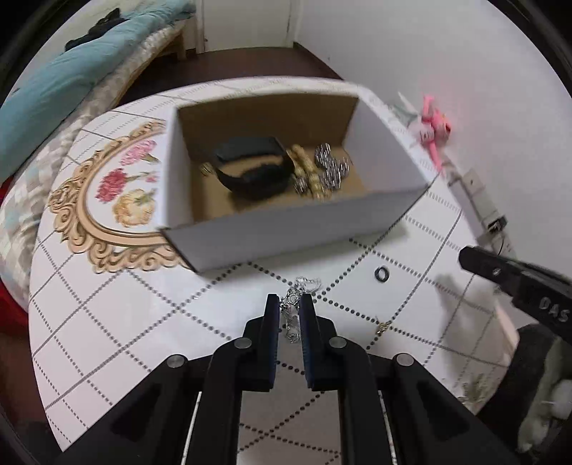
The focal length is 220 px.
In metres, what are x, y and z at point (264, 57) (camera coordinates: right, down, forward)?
(-0.192, -1.529, 1.329)

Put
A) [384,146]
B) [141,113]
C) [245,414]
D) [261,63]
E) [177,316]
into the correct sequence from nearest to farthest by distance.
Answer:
[245,414] < [177,316] < [384,146] < [141,113] < [261,63]

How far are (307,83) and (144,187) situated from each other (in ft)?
1.013

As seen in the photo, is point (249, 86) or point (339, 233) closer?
point (339, 233)

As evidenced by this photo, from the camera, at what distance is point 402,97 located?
66.1 centimetres

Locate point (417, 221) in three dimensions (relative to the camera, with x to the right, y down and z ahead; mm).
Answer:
(140, -23, 207)

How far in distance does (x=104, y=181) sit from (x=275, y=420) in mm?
293

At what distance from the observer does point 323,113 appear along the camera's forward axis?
189 millimetres

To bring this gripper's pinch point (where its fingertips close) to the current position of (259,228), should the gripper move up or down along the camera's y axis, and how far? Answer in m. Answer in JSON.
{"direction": "up", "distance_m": 0.043}

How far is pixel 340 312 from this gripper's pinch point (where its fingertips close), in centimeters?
5.4

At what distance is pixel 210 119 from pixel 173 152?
5.8cm

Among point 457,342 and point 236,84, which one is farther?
point 236,84

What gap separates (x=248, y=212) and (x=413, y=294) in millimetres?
162

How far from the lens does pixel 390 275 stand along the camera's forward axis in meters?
0.177

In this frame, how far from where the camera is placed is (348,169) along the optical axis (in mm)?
218

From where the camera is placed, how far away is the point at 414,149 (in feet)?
0.865

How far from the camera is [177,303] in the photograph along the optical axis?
0.147 metres

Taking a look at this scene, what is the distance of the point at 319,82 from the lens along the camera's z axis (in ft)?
1.037

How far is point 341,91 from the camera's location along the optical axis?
31.1 centimetres

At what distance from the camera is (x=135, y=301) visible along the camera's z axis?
141 mm

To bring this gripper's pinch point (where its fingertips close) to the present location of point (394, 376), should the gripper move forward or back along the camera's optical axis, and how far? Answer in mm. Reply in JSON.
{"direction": "back", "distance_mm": 73}

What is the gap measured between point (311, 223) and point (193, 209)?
0.104 m

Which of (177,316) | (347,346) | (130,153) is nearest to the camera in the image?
(347,346)

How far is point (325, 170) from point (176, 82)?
5.081ft

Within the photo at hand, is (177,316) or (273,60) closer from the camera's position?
(177,316)

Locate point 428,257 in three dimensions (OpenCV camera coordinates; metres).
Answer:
(0.143, 0.014, 0.191)

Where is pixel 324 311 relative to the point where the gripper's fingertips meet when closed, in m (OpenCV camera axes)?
(0.029, 0.017, 0.028)
